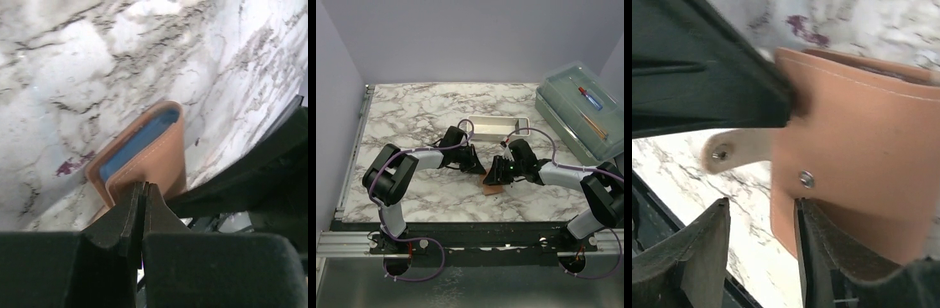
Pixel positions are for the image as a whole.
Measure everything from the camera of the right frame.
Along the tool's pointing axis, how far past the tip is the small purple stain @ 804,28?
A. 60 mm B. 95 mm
A
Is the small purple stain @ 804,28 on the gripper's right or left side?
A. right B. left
A
